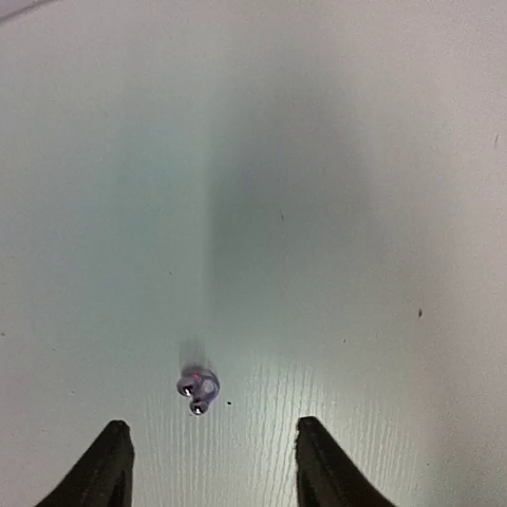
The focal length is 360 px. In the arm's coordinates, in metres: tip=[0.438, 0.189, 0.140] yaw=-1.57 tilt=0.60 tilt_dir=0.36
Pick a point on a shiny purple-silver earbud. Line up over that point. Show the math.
Shiny purple-silver earbud: pixel (199, 385)
Spot straight below the gripper: (265, 352)
Error right in the image ≈ -0.045 m
Error up in the image ≈ -0.023 m
Image right, in the arm's axes = (cos(yaw), sin(yaw)) = (cos(-1.57), sin(-1.57)) = (0.001, -1.000)
Image up, in the arm's axes = (-sin(yaw), cos(yaw)) = (1.000, 0.001)
Move = error right × image right + error up × image up = -0.045 × (0.001, -1.000) + (-0.023) × (1.000, 0.001) = (-0.023, 0.045) m
New position = tip + move = (0.438, 0.189) + (-0.023, 0.045) = (0.415, 0.234) m
Length of the move = √((-0.023)² + 0.045²) = 0.051 m
Lined up to begin with (within 0.02 m)? 0.051 ≥ 0.02, so no
